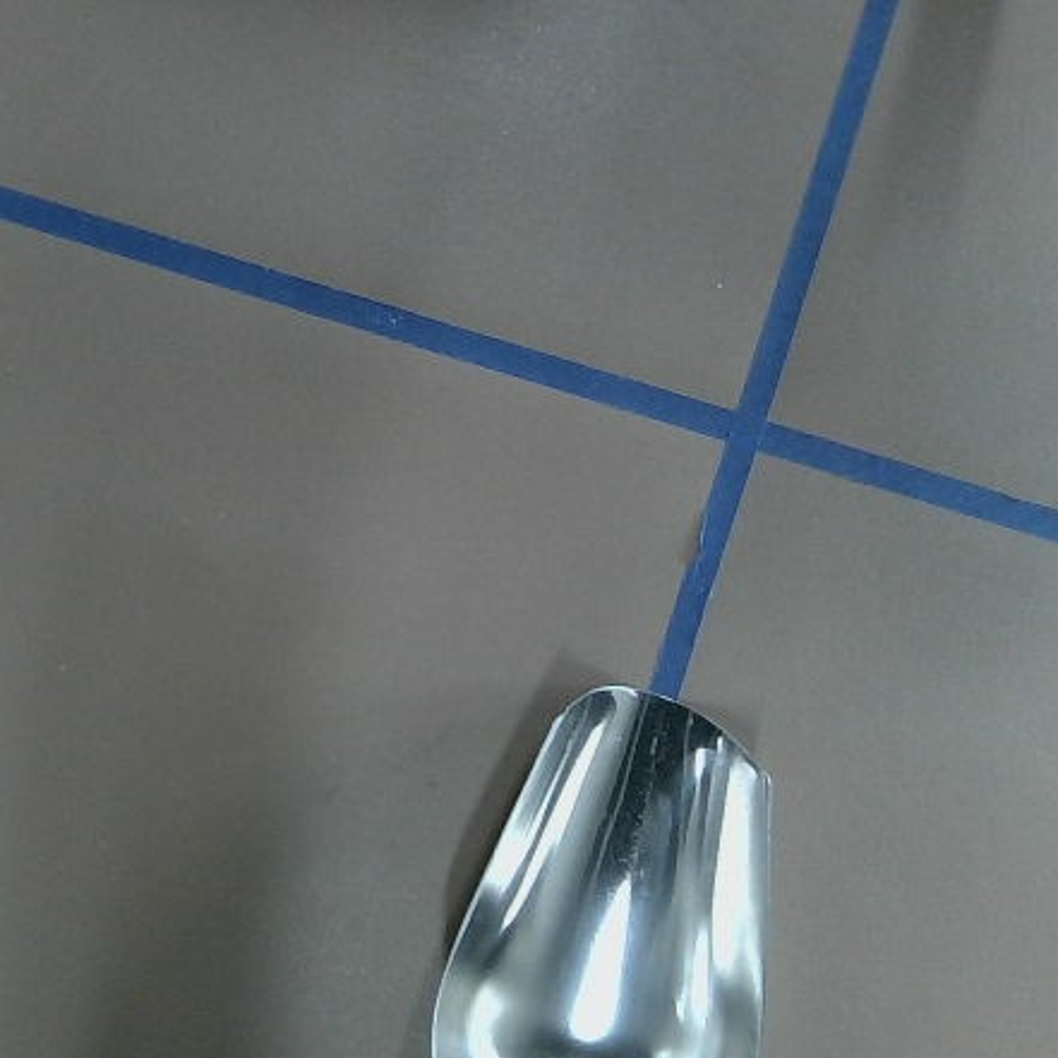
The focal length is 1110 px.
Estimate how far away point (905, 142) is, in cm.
35.5
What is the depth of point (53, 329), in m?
0.352
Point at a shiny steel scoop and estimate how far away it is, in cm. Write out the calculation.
Location: (598, 1006)
Endpoints: (472, 906), (764, 920)
Size in the image = √((764 - 472)² + (920 - 906)²) = 292 px
Actual size ≈ 9.1 cm
Depth = focal length × actual size / size in the image = 1110 × 9.1 / 292 = 34.6 cm
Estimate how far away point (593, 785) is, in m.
0.342
